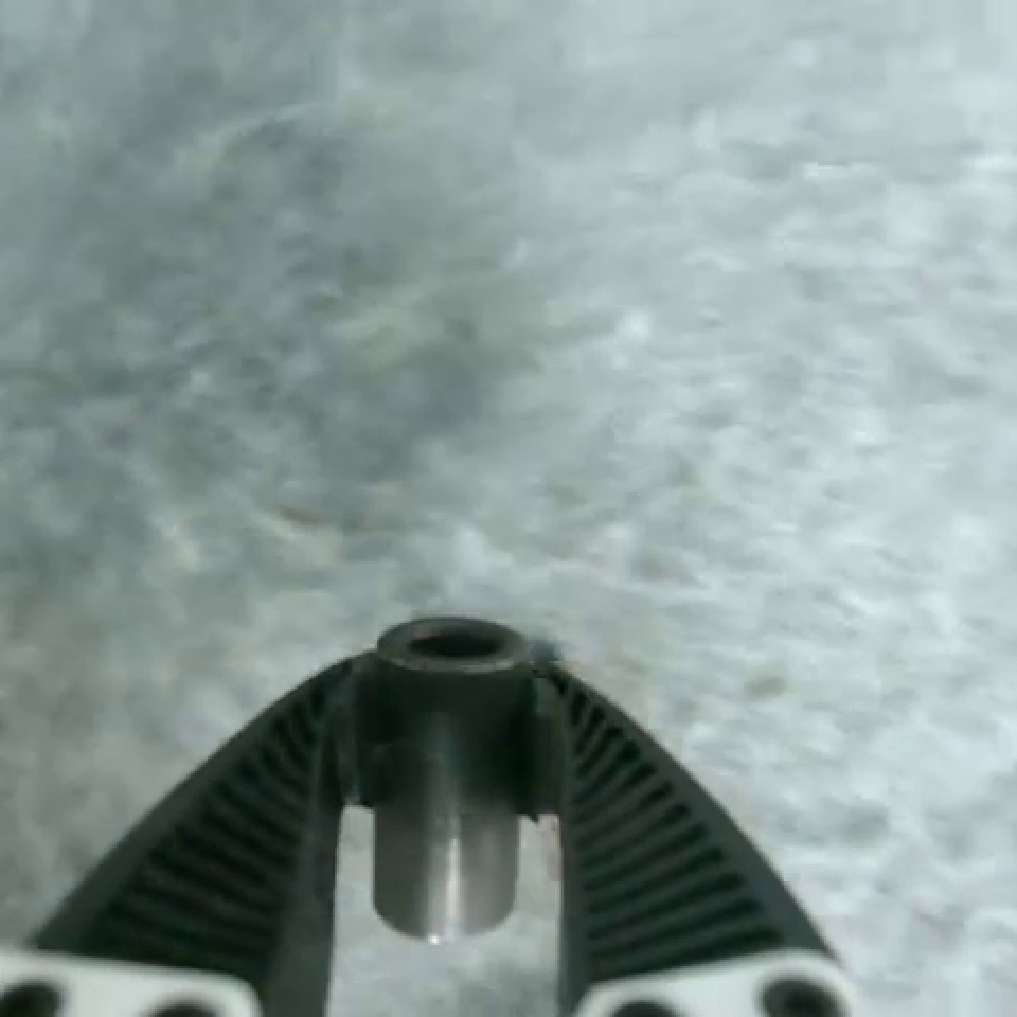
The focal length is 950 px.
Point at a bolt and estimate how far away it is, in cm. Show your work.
Location: (445, 848)
Opposite edges: (445, 617), (445, 939)
Apparent size = 939 - 617 = 322 px
True size ≈ 4.0 cm
Distance = focal length · true size / apparent size = 950 · 4.0 / 322 = 11.8 cm
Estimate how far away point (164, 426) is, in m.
0.17
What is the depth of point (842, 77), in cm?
17.8
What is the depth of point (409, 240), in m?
0.18
